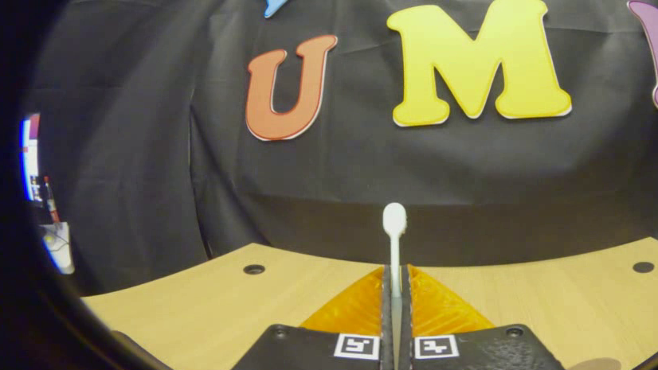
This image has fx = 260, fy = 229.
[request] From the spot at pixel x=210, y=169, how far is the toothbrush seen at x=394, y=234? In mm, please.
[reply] 827 mm
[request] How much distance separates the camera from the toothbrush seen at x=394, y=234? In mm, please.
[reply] 166 mm
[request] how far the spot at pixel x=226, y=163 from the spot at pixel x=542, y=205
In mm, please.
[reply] 861 mm
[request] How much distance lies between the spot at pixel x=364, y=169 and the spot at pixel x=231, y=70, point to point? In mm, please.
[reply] 643 mm
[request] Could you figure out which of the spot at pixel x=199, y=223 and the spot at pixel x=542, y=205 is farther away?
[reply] The spot at pixel x=199, y=223
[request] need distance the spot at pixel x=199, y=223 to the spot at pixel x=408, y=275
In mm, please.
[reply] 946 mm
